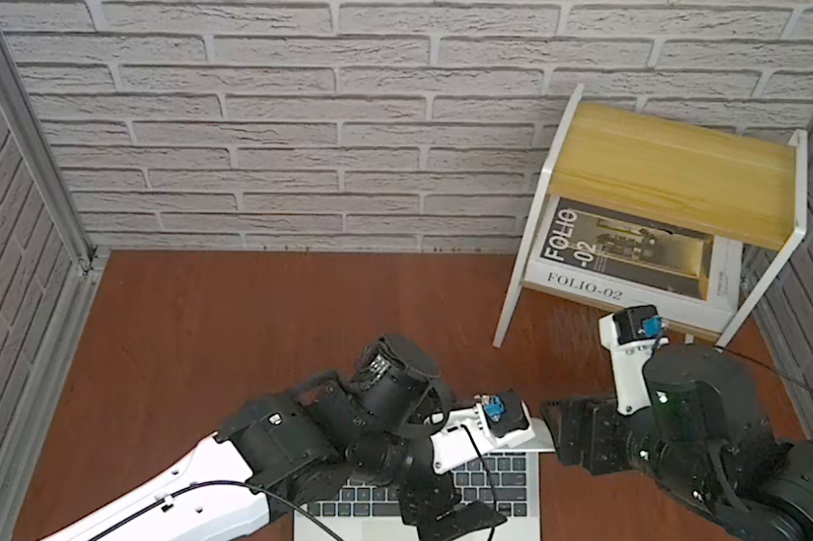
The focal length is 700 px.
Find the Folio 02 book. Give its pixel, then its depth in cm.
(590, 248), 96.2 cm
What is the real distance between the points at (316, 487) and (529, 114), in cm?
74.8
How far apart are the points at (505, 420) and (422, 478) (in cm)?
8.9
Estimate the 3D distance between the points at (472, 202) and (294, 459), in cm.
78.6
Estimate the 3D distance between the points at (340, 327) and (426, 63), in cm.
41.9
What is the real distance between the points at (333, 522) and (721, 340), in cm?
55.3
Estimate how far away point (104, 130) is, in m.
1.076
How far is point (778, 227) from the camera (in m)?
0.808
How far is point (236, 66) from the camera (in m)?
0.993
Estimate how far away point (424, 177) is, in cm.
114.1
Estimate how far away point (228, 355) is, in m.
1.083
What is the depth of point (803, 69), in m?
0.996
